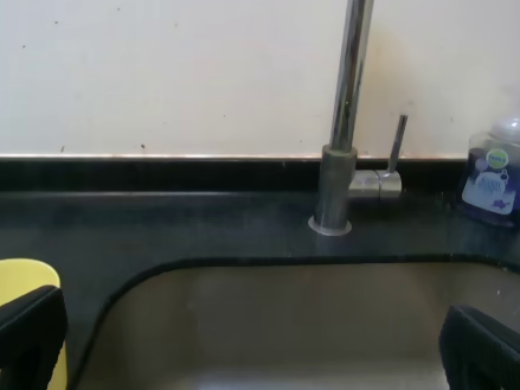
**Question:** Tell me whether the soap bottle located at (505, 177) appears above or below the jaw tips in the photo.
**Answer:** Above.

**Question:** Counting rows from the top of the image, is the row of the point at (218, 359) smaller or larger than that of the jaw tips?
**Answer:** Larger.

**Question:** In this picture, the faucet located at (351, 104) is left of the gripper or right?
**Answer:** Right.

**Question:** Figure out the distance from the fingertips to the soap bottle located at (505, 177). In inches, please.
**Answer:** About 15.1 inches.

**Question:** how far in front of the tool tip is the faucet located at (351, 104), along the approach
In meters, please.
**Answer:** About 0.256 meters.

